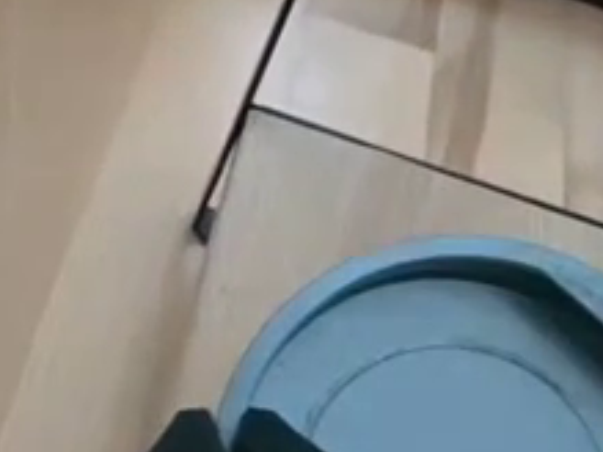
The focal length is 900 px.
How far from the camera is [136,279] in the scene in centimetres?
23.4

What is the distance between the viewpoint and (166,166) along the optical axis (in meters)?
0.260

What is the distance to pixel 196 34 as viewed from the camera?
0.297 meters

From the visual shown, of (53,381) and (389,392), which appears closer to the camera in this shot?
(389,392)

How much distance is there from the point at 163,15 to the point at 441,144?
0.324ft

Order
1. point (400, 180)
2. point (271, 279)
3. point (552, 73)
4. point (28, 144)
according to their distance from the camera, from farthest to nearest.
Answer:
point (552, 73)
point (28, 144)
point (400, 180)
point (271, 279)

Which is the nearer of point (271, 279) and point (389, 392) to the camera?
point (389, 392)

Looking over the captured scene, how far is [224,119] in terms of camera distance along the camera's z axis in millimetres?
278

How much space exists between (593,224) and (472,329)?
0.116m

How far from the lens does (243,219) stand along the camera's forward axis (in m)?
0.203

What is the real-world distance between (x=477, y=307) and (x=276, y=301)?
0.071m

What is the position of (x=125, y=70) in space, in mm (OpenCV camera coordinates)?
(-55, -48, 277)

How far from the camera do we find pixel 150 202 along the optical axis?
0.251 m

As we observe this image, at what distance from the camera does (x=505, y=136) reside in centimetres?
31.1

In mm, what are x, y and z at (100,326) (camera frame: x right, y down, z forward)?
(-51, 25, 223)

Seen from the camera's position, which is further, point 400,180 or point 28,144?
point 28,144

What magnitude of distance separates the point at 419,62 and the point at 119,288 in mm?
143

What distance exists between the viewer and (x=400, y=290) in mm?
125

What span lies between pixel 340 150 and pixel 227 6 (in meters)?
0.108

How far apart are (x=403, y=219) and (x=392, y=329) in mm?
94

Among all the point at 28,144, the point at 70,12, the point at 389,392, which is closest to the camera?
the point at 389,392

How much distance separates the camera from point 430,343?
0.123 metres

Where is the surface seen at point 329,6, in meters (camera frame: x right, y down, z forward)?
(0.008, -0.075, 0.325)
